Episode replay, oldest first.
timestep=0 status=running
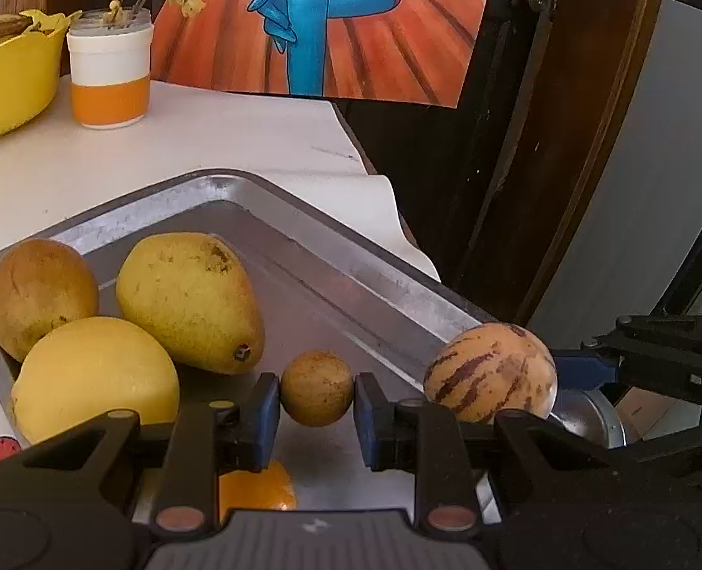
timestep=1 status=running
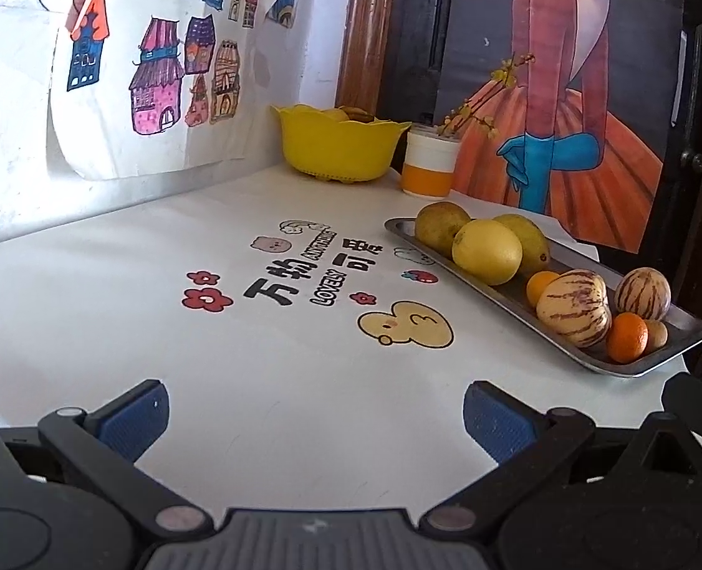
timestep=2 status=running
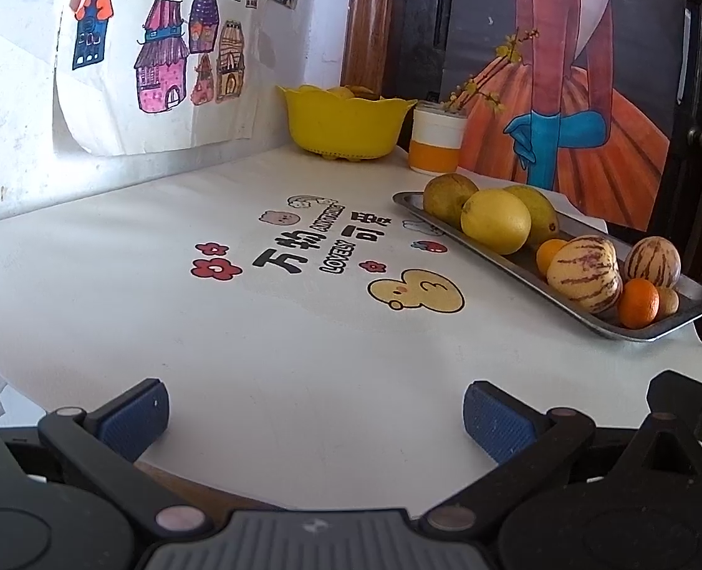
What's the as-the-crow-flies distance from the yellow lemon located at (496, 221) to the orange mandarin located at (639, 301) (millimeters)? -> 129 millimeters
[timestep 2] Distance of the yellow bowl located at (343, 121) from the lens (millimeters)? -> 605 millimeters
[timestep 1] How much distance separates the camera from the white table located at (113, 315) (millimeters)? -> 219 millimeters
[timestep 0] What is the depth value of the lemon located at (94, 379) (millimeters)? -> 125 millimeters
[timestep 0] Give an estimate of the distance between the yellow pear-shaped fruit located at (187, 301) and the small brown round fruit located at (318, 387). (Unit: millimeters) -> 61 millimeters
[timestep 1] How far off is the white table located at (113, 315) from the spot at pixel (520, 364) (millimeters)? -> 232 millimeters
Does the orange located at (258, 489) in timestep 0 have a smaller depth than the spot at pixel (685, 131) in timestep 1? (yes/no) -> yes
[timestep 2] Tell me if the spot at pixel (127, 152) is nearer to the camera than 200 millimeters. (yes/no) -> no
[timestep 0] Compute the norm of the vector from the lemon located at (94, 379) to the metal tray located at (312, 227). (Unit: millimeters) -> 163 millimeters
